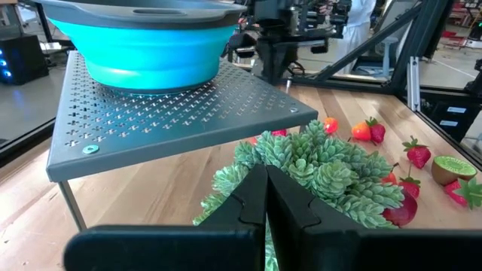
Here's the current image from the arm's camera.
Seen from the wrist camera, if the arm fetches the brownish-green kiwi and brings it back to the gripper's starting point, is the trip out a move to the left?
=> No
If you swept your gaze across the photo from one side edge to the other, which edge, left or right, should you start from to reach the brownish-green kiwi as late as possible?
=> Left
To retreat from the perforated metal stand seen at column 119, row 130, should a gripper at the image's centre head left or right in the picture?
=> Right
